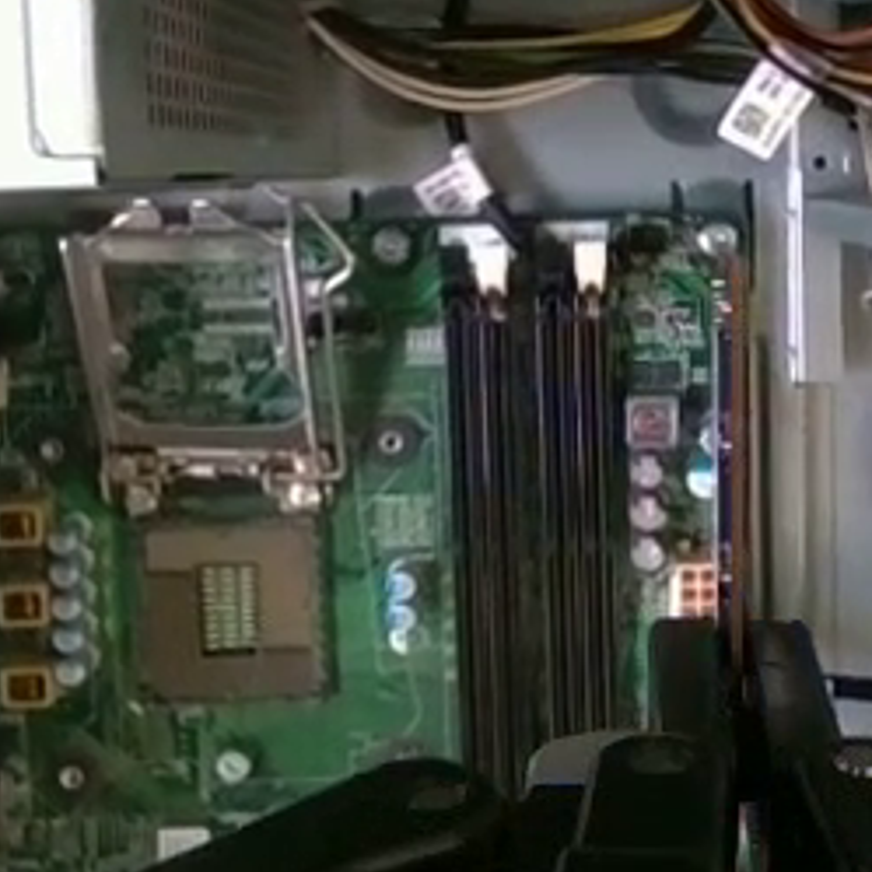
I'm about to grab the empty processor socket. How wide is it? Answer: Approx. 3.9 centimeters.
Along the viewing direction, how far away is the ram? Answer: Approx. 30.5 centimeters.
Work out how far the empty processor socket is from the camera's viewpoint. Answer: Approx. 30.8 centimeters.
